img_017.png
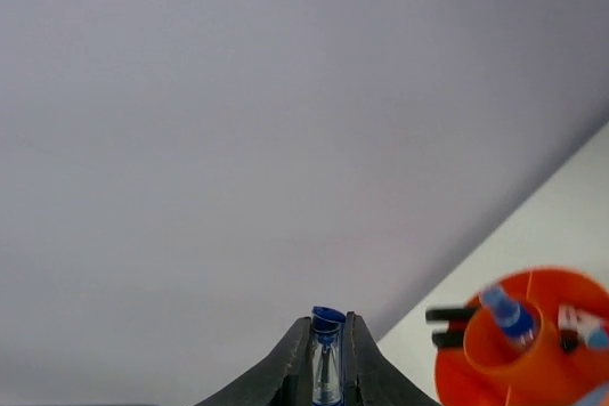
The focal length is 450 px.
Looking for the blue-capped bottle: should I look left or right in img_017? right
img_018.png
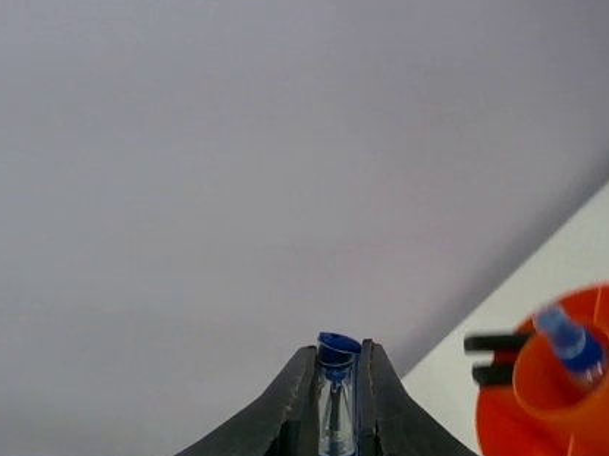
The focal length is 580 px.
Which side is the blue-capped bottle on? right
